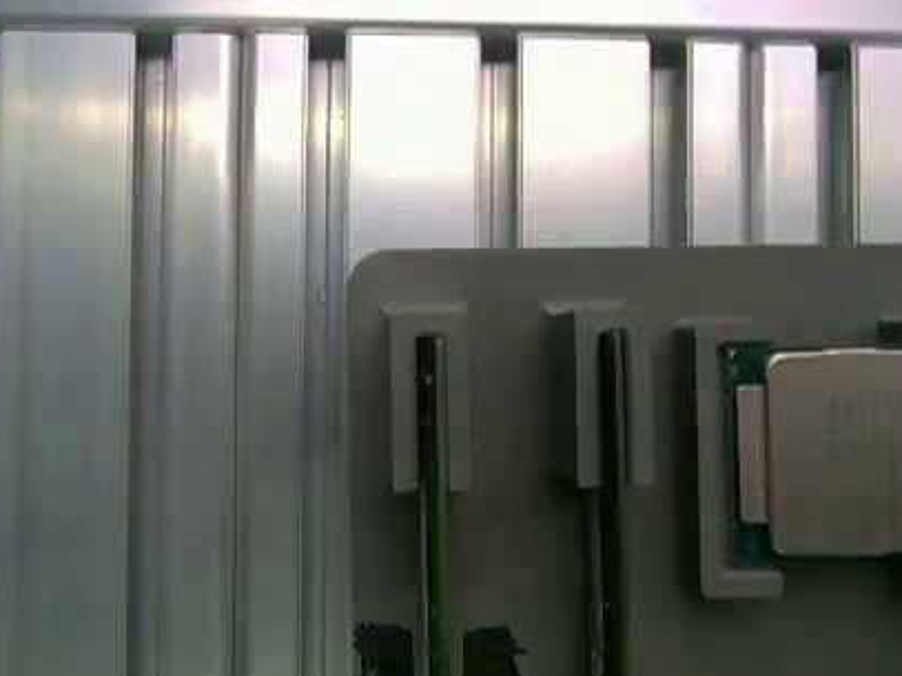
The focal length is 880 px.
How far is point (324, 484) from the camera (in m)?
0.201
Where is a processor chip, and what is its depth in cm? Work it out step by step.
Position in the image: (852, 453)
Edges: (853, 348), (857, 554)
Span in the image = √((857 - 853)² + (554 - 348)²) = 206 px
Actual span ≈ 4.3 cm
Depth = focal length × actual span / span in the image = 880 × 4.3 / 206 = 18.4 cm
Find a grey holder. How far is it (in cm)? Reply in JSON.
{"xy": [530, 287], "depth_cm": 19.5}
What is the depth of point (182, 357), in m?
0.201
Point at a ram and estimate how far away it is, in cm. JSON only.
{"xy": [428, 453], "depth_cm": 17.1}
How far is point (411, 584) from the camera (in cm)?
18.9
